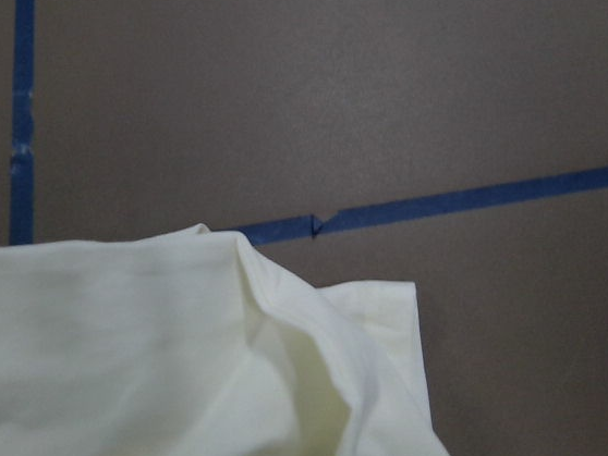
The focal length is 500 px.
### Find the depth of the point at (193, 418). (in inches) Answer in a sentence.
Relative to the camera, the point at (193, 418) sits at a depth of 6.9 in.

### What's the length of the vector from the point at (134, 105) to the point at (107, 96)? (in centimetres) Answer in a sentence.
The vector from the point at (134, 105) to the point at (107, 96) has a length of 1.5 cm.

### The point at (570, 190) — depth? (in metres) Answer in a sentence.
The point at (570, 190) sits 0.233 m from the camera.

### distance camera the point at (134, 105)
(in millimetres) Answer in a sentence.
The estimated depth of the point at (134, 105) from the camera is 245 mm.

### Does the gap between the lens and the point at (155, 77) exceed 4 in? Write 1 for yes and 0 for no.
1

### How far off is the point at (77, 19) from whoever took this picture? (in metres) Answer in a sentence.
Seen from the camera, the point at (77, 19) lies at a depth of 0.265 m.

